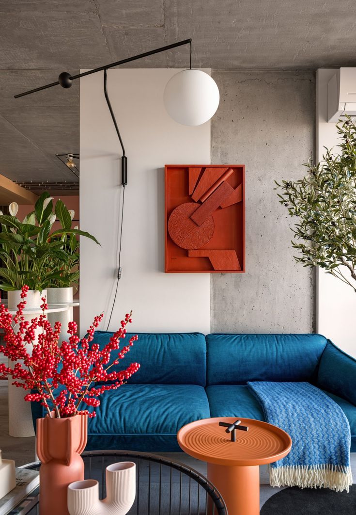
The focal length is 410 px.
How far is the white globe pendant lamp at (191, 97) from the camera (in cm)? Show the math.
Endpoints: (192, 68), (192, 126)
Actual span ~ 29.9 cm
Span in pixels = 126 - 68 = 58 px
Depth = focal length * actual span / span in pixels = 410 * 29.9 / 58 = 211.4 cm
